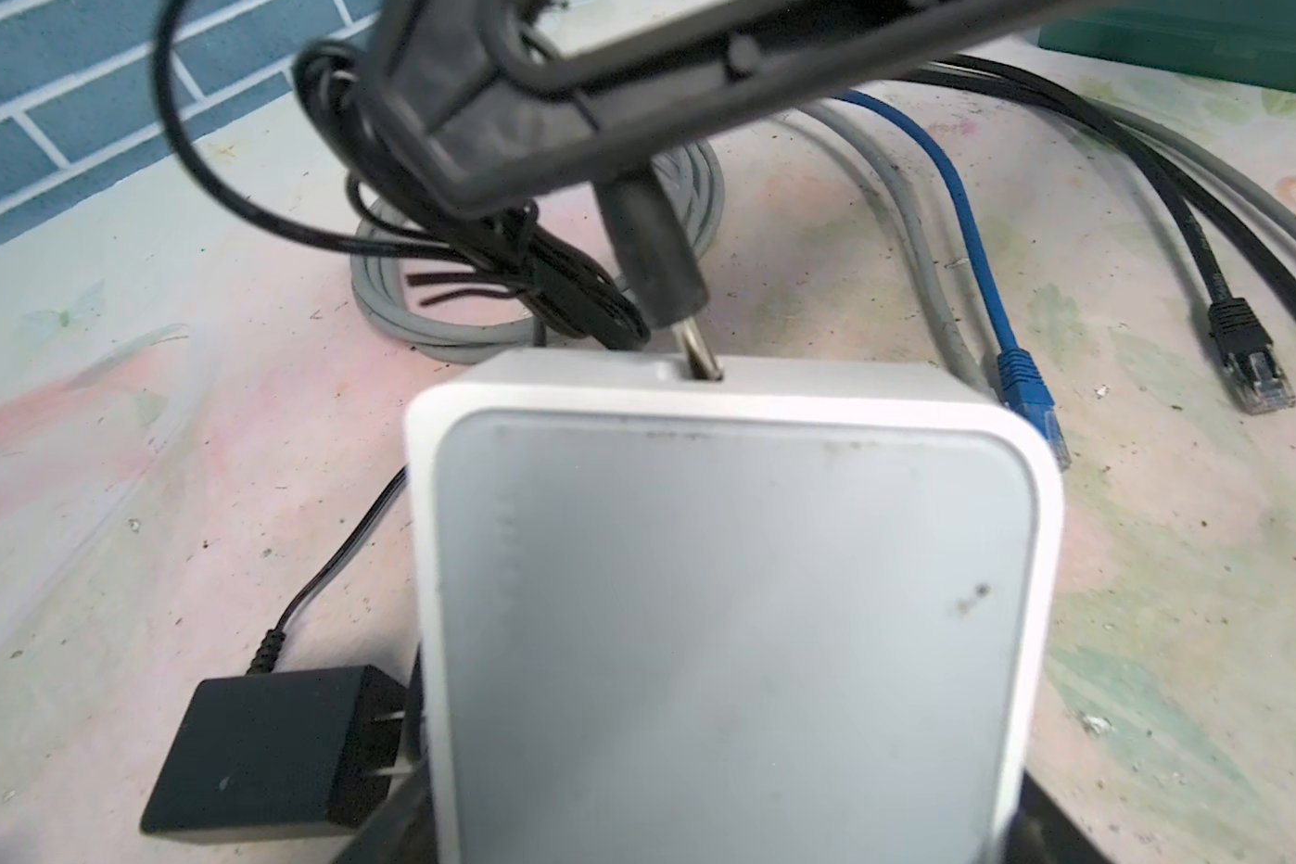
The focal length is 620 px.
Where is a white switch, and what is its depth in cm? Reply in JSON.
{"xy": [736, 602], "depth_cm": 6.6}
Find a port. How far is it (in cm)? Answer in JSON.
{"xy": [694, 368], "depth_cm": 6.9}
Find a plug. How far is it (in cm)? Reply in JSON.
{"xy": [659, 254], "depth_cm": 6.6}
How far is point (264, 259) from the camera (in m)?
0.340
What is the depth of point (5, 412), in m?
0.291
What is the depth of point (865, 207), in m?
0.307
